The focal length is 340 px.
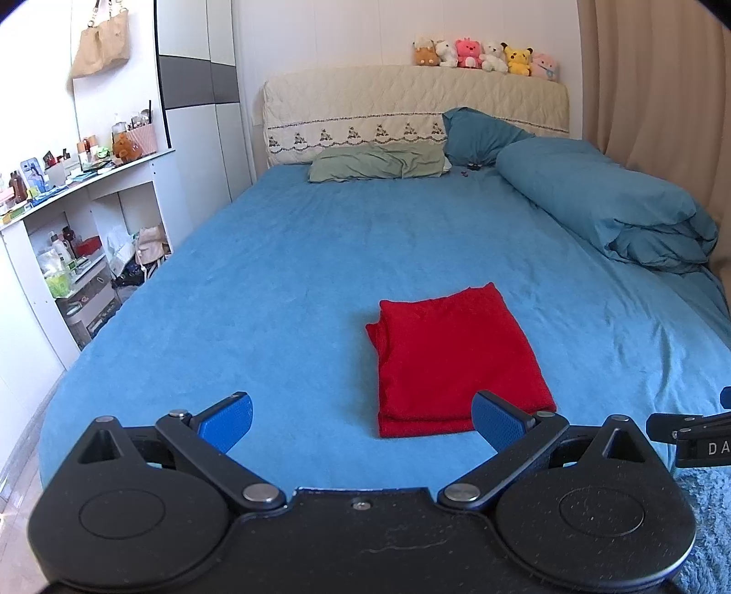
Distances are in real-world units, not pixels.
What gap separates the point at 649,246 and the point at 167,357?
1.113 m

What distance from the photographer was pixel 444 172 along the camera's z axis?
1.420 m

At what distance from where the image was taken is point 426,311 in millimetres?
518

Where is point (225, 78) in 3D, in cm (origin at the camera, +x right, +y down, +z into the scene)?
(-74.1, -131.8, 139.5)

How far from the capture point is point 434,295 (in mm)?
607

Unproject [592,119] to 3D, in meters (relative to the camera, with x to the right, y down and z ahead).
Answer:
(1.077, -0.939, 1.105)

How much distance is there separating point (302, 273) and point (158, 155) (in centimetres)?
75.1

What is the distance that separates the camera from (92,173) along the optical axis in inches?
31.62

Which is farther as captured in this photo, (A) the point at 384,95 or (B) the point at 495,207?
(A) the point at 384,95

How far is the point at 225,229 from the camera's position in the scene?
0.968 m

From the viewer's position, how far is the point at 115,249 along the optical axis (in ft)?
3.599

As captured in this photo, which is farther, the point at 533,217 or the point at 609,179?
the point at 533,217

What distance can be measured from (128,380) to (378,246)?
607 millimetres

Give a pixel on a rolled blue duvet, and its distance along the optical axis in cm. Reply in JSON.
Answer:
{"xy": [612, 210], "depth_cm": 63.9}

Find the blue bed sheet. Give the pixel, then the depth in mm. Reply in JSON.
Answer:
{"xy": [297, 274], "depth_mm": 709}

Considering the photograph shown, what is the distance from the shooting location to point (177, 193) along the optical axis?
3.559 ft

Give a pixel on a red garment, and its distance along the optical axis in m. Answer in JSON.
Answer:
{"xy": [457, 357], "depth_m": 0.439}

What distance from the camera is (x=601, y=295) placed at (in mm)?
567

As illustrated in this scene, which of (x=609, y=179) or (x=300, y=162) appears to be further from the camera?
(x=300, y=162)

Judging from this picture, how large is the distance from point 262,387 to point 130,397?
0.220 m
